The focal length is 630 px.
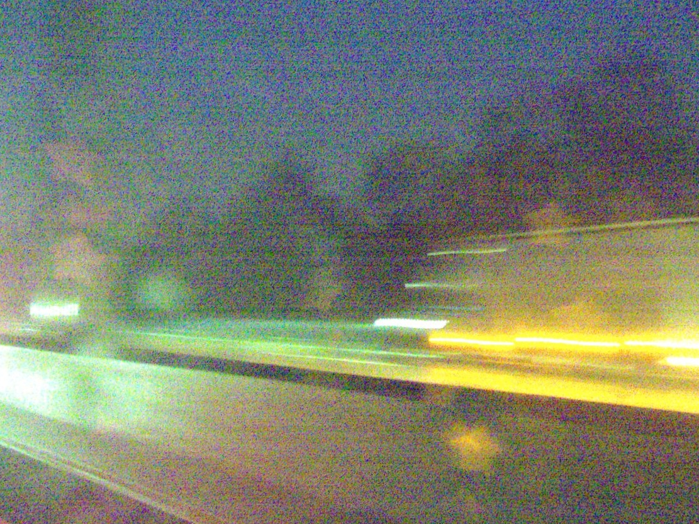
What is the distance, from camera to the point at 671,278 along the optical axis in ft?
44.9

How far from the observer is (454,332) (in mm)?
17563

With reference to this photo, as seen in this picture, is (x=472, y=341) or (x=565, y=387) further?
(x=472, y=341)

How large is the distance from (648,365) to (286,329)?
101ft

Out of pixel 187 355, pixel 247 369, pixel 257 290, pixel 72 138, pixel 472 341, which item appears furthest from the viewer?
pixel 472 341

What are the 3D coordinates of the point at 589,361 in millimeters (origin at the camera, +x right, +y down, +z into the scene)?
(5770, 2322, 14843)

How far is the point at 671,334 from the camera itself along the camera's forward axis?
44.5ft

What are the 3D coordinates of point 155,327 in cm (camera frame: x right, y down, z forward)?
(-1476, 488, 4821)

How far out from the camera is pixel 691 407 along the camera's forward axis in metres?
13.3

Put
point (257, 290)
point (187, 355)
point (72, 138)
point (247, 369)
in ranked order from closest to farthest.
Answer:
point (72, 138) → point (257, 290) → point (187, 355) → point (247, 369)

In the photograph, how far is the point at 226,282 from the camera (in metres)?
2.58

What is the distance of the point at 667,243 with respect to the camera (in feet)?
45.2

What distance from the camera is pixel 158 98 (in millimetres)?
1543

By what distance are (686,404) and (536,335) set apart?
3.78m

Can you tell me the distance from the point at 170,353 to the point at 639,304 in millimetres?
10619

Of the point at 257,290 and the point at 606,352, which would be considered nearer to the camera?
the point at 257,290

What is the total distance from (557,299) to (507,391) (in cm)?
280

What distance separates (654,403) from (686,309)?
2164mm

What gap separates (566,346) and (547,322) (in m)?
0.75

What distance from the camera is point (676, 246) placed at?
44.9 feet

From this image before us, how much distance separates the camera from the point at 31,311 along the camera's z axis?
72.4 metres

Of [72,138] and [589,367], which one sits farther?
[589,367]

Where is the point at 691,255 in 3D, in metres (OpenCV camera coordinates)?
(7.44, -0.14, 13.47)
